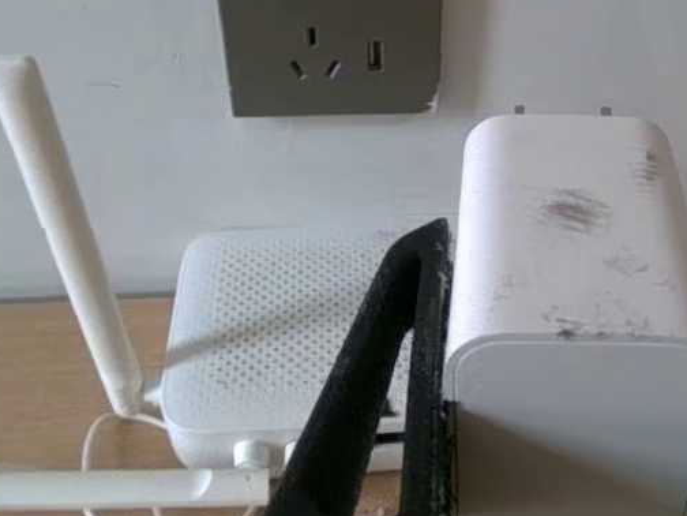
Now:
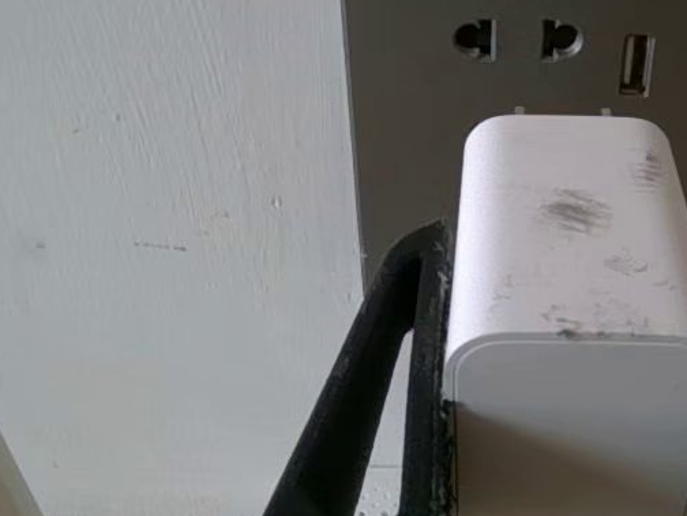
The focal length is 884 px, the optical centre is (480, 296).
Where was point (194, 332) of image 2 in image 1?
[128, 140]
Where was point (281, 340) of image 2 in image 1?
[183, 145]
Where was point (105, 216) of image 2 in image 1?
[72, 67]
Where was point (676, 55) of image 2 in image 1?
out of view
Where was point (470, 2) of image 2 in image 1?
out of view
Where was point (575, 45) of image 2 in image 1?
out of view
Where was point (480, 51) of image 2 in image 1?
out of view
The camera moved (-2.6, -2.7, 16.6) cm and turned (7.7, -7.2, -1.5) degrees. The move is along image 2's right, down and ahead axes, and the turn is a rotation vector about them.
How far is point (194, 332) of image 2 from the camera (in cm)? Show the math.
Same point in image 1: (128, 140)
Lens distortion: small
With the camera's turn undone = (128, 140) rotated by (-7.7, 7.2, 1.5) degrees = (258, 257)
Parallax in y = 257 - 332 = -75 px
Pixels from centre = 257 - 296 = -39 px
Depth = (focal length · move down - pixels from centre · move ahead) / parallax = (884 · (-2.7) - (-39) · 16.6) / (-75) = (-2386.8 - (-647.4)) / (-75) = -1739.4 / (-75) = 23.2 cm
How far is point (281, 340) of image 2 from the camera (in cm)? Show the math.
Same point in image 1: (183, 145)
Lens distortion: small
With the camera's turn undone = (183, 145) rotated by (-7.7, 7.2, 1.5) degrees = (308, 262)
Parallax in y = 262 - 340 = -78 px
Pixels from centre = 262 - 296 = -34 px
Depth = (focal length · move down - pixels from centre · move ahead) / parallax = (884 · (-2.7) - (-34) · 16.6) / (-78) = (-2386.8 - (-564.4)) / (-78) = -1822.4 / (-78) = 23.4 cm
